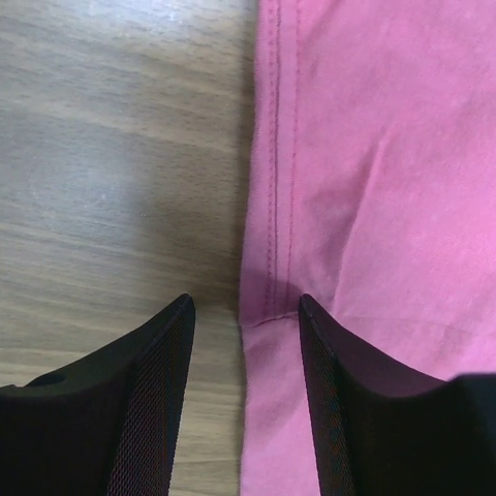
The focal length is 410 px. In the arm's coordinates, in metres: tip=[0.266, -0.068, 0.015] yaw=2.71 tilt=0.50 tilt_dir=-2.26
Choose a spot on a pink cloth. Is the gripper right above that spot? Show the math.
Pink cloth: at (420, 195)
Going straight down, the gripper lands at: (243, 299)
Offset right in the image ~ 0.064 m
Offset up in the image ~ 0.037 m
Image right, in the arm's axes = (cos(yaw), sin(yaw)) = (cos(2.71), sin(2.71)) = (-0.908, 0.418)
Image up, in the arm's axes = (-sin(yaw), cos(yaw)) = (-0.418, -0.908)
Move = offset right * image right + offset up * image up = 0.064 * (-0.908, 0.418) + 0.037 * (-0.418, -0.908) = (-0.074, -0.007) m
Target = tip + move = (0.266, -0.068) + (-0.074, -0.007) = (0.192, -0.075) m
Distance to move = sqrt((-0.074)**2 + (-0.007)**2) = 0.074 m
Lined up (within 0.02 m)? 0.074 >= 0.02, so no
